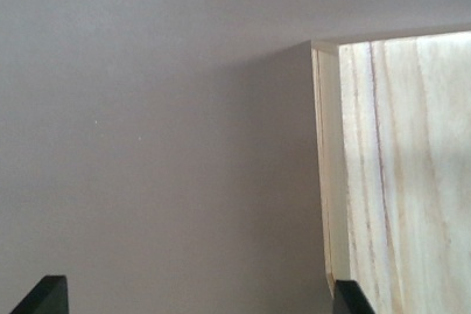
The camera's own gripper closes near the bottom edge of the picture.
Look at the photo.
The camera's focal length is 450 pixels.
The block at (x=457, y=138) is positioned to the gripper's right.
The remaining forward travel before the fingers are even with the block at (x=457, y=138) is 24cm.
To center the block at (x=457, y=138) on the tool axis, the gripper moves 21cm to the right and 4cm up.
